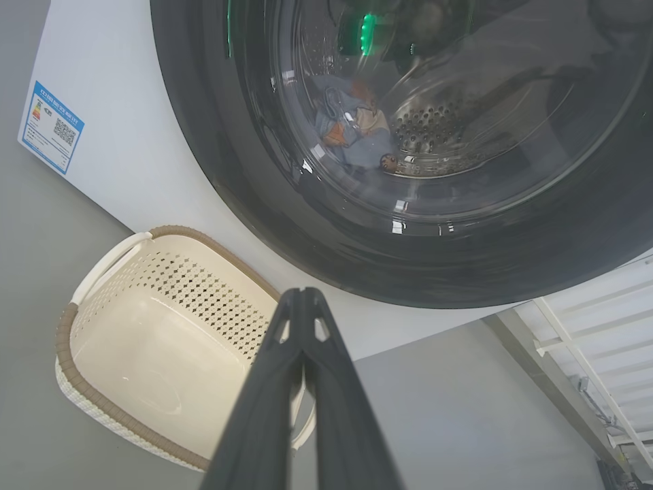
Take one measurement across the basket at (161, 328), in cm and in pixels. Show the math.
True size ≈ 22.2 cm
Edge pixels: (116, 433), (202, 234)
Size in pixels = √((202 − 116)² + (433 − 234)²) = 217 px
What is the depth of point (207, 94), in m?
0.29
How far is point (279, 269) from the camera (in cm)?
45.3
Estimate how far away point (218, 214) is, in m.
0.41
